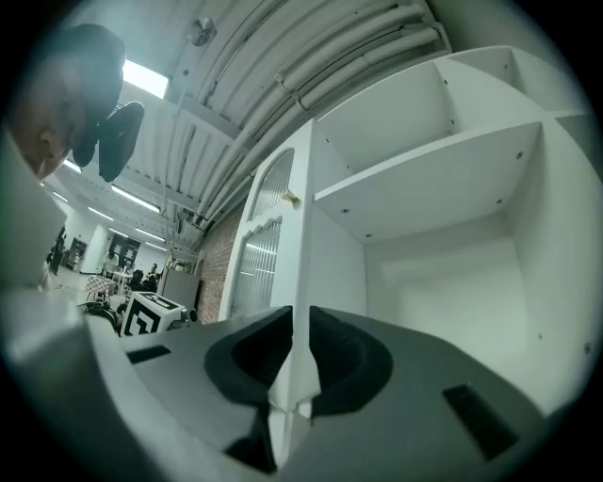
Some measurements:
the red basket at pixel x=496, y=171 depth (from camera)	Not in view.
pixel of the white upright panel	x=330, y=253
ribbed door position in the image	x=252, y=264
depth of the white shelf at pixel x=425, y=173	14.3cm.
